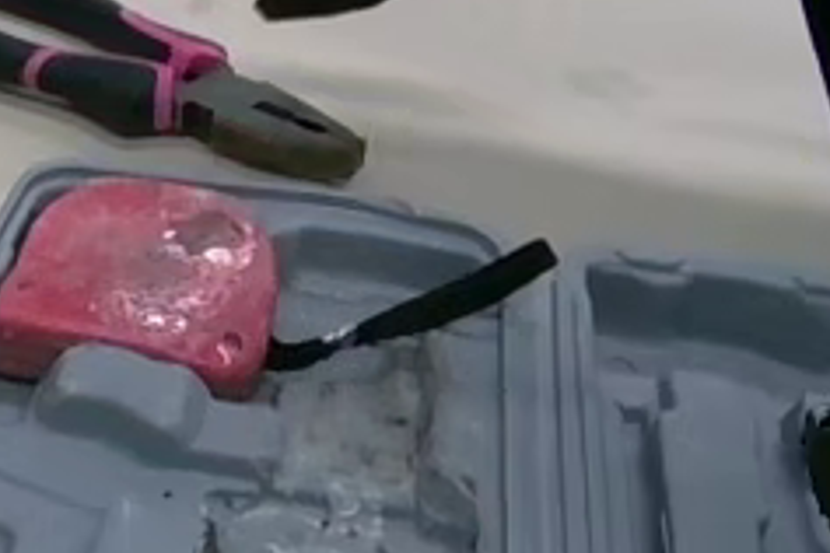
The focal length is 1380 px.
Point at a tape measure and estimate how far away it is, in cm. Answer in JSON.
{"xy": [131, 271], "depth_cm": 29.9}
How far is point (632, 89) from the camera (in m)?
0.430
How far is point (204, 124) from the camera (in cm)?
38.1
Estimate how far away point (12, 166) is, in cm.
37.2
